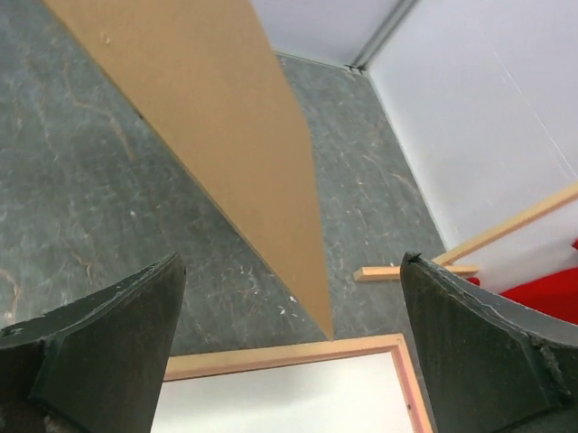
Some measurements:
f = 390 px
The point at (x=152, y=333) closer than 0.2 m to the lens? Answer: yep
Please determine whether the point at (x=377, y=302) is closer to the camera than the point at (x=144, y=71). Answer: nope
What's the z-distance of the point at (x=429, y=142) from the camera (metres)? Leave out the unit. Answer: 0.787
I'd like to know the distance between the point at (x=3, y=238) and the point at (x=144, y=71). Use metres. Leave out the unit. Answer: 0.328
